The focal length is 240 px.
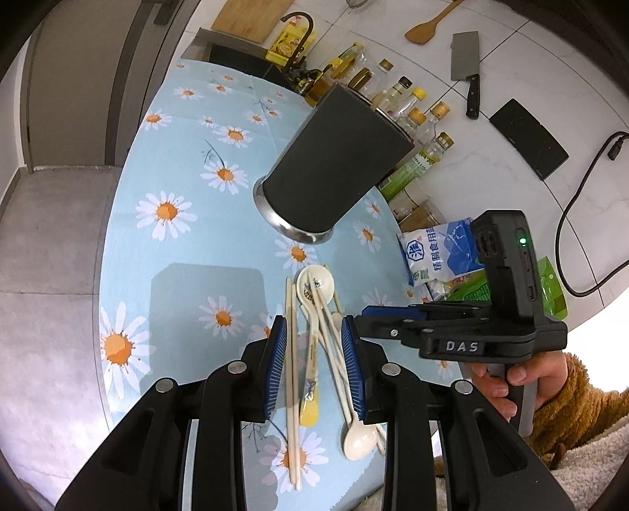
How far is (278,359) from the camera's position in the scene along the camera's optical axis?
0.09m

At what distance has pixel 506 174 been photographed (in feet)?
1.12

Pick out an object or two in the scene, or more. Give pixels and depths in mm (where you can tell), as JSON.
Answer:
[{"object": "daisy-print tablecloth", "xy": [176, 164], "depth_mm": 232}, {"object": "cleaver", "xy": [465, 71]}, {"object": "salt bag", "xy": [436, 247], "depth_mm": 402}, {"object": "tall dark utensil holder", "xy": [334, 164], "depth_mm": 215}, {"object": "wooden spatula", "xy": [424, 28]}]

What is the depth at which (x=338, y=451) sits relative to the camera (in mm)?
170

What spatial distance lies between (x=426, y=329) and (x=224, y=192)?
0.799 feet

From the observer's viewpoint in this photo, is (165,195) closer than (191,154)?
Yes

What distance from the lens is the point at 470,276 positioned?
377mm

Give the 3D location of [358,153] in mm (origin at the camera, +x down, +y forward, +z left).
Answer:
(-100, 202, -38)

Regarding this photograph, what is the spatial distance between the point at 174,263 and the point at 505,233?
0.25m

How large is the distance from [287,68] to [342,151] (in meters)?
0.93

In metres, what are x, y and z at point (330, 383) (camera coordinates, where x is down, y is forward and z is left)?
(0.113, 0.208, -0.013)

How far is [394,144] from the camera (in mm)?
196

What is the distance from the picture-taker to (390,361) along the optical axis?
0.879ft

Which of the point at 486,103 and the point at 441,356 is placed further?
the point at 486,103

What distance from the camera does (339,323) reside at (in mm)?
246

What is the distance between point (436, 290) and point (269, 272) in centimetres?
32.2

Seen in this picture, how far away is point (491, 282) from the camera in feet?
0.55

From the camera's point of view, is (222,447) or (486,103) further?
(486,103)
